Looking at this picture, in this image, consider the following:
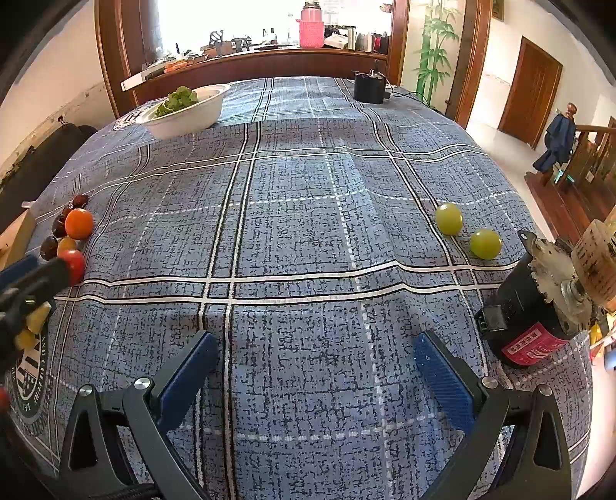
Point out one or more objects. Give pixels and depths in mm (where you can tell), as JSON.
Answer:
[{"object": "red label", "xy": [534, 345]}, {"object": "blue plaid tablecloth", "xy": [293, 215], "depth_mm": 167}]

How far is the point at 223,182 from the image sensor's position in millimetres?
195

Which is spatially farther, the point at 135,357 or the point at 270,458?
the point at 135,357

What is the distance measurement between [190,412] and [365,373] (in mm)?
89

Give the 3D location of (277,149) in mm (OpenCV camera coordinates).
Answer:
(-38, -121, 228)

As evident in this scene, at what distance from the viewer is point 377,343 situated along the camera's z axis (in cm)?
11.3

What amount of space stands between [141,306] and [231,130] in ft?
0.74

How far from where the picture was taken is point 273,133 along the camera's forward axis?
247 mm

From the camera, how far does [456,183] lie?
19.6 cm

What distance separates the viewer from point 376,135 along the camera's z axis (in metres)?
0.25

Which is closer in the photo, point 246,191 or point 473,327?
point 473,327

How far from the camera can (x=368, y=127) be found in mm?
251

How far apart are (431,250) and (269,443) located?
15.0 cm

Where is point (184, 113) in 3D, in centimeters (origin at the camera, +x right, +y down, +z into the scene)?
(-16.2, -18.9, 21.9)

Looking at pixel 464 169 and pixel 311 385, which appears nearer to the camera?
pixel 311 385

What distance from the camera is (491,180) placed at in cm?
18.1

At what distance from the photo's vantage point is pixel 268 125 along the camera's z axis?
0.803 feet

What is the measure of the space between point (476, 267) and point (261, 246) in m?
0.15
